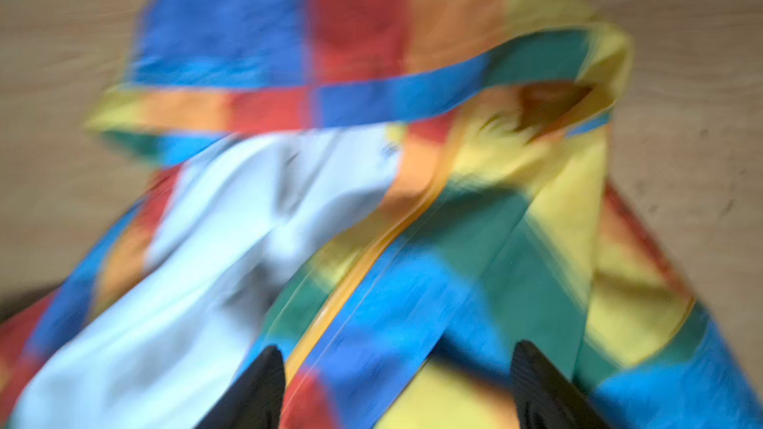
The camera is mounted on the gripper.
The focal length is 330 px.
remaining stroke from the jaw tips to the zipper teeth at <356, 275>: 82mm
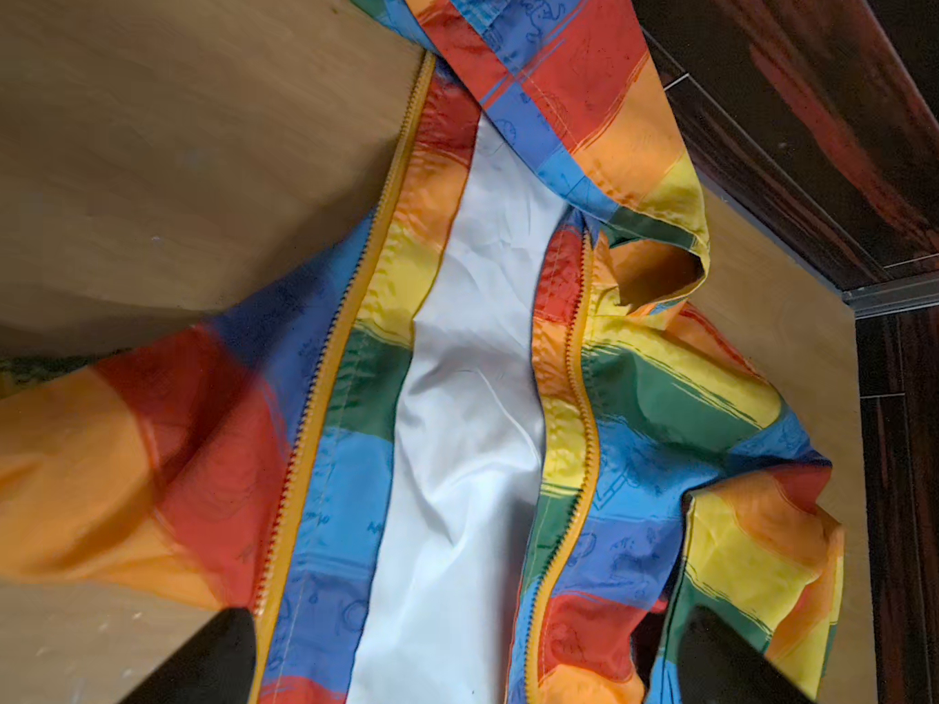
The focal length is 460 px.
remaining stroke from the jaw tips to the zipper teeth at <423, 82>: 272mm
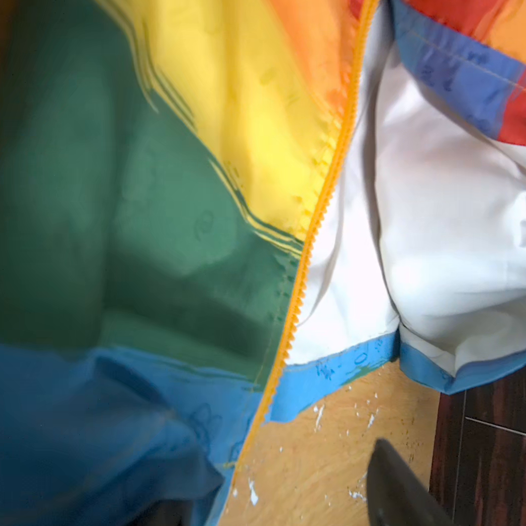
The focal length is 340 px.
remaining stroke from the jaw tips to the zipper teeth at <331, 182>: 84mm
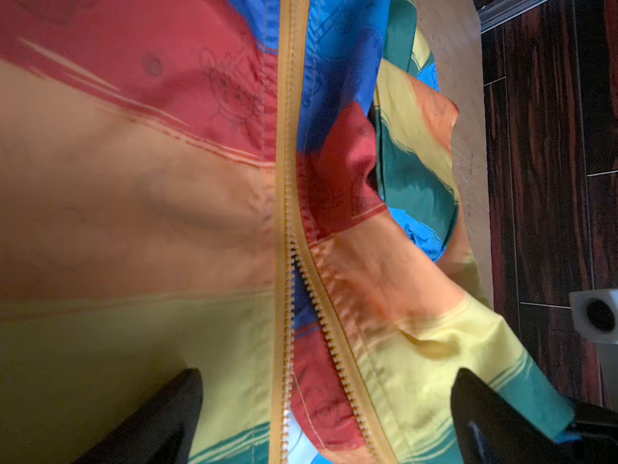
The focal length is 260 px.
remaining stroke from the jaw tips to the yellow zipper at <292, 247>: 53mm
